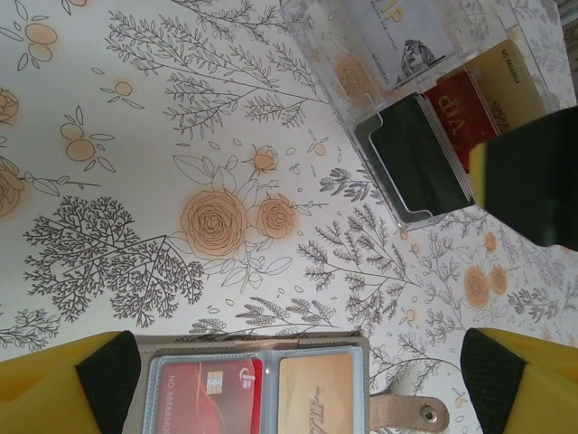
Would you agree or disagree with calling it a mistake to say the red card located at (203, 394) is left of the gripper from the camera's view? disagree
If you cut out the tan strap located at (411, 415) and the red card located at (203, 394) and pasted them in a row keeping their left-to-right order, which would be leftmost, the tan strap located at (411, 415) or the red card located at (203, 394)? the red card
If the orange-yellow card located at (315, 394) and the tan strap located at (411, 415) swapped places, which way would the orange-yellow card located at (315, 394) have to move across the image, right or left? right
